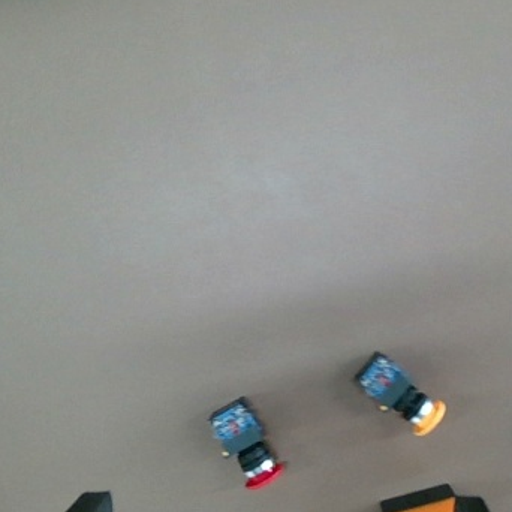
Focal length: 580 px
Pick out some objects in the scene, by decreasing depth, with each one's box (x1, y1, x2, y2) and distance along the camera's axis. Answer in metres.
1. small toy figure: [210, 397, 283, 490], 0.522 m
2. small toy figure: [355, 352, 446, 436], 0.522 m

